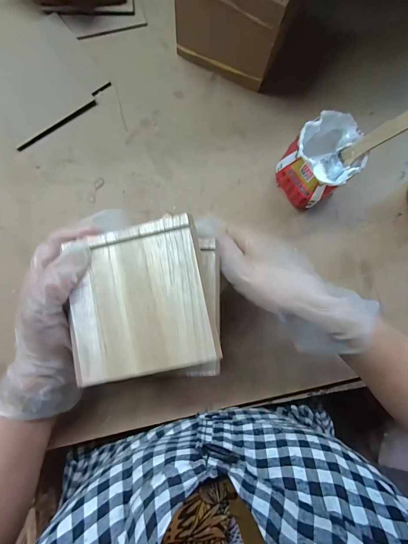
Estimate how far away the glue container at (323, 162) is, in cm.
32.2
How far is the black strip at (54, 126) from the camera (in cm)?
34.4
